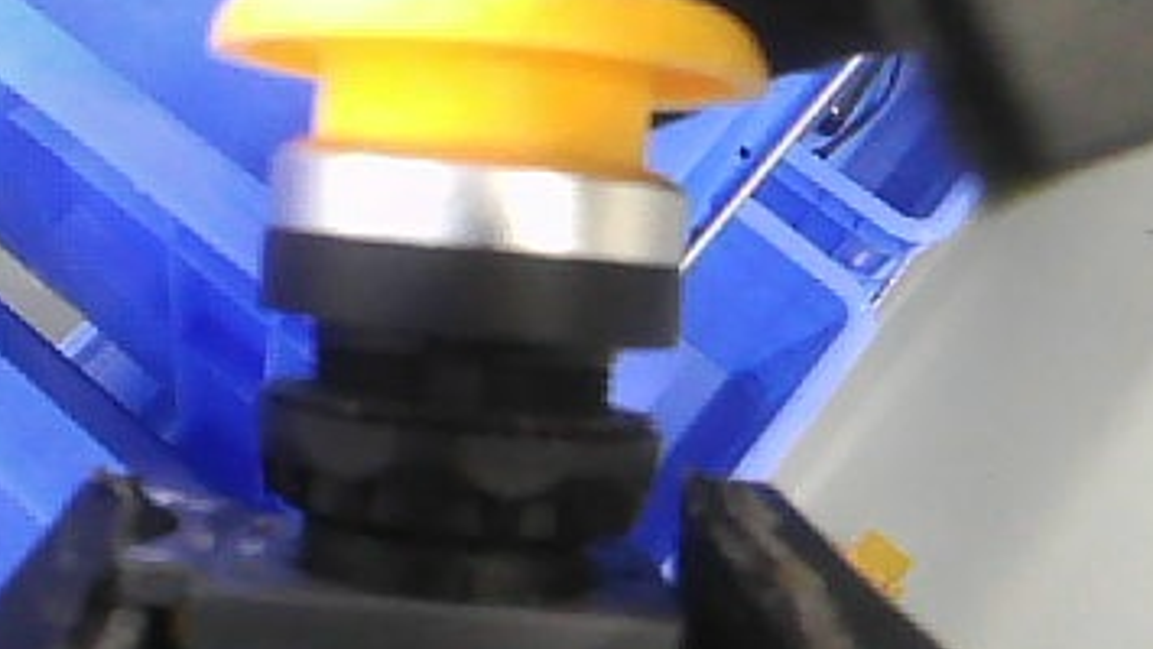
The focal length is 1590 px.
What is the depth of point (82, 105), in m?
0.280
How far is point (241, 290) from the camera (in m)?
0.287
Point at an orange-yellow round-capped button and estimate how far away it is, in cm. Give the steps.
Location: (440, 56)
Edge pixels: (211, 36), (761, 86)
Apparent span = √((761 − 211)² + (86 − 36)²) = 552 px
Physical span ≈ 4.0 cm
Distance = focal length × physical span / apparent span = 1590 × 4.0 / 552 = 11.5 cm
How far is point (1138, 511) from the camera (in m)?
1.287
